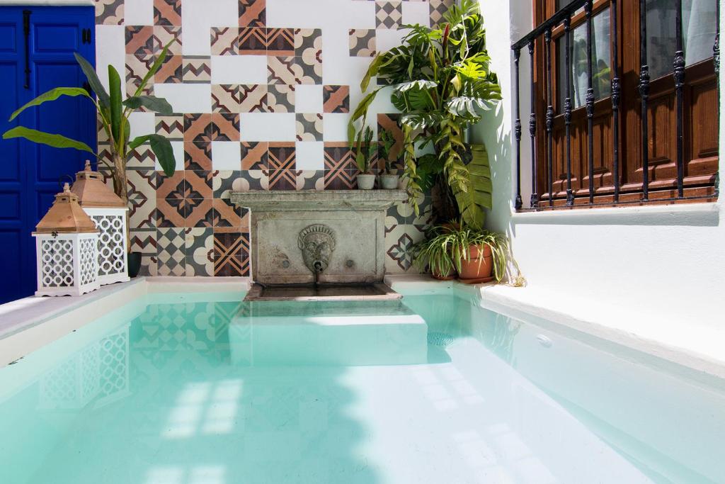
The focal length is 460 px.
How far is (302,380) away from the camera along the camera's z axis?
198cm

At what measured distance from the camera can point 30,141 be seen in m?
4.27

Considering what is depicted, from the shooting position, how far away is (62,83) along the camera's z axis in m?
4.30

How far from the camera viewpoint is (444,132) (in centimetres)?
394

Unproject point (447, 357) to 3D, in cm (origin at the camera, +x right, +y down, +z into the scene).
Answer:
(43, 58, 231)

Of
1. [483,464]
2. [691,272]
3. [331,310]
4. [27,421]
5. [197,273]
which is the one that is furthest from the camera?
[197,273]

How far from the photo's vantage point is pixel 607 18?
2.97 metres

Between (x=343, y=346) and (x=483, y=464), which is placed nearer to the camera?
(x=483, y=464)

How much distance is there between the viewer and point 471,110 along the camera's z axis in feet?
12.1

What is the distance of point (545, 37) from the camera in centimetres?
335

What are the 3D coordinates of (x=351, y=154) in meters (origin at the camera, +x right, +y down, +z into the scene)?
(-0.11, -0.87, 4.55)

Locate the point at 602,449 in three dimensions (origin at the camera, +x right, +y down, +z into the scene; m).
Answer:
(0.71, 0.61, 1.36)

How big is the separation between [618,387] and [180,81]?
437 cm

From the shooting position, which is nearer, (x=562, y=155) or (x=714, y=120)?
(x=714, y=120)

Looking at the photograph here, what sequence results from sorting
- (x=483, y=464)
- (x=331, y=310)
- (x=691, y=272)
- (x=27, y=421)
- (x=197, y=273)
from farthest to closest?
(x=197, y=273), (x=331, y=310), (x=691, y=272), (x=27, y=421), (x=483, y=464)

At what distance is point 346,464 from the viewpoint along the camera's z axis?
4.26ft

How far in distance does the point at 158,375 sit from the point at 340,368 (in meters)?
0.81

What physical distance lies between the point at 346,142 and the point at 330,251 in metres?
1.10

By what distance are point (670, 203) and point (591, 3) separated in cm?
134

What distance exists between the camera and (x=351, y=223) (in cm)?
449

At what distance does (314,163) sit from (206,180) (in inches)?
41.6

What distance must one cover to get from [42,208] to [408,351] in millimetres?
3805
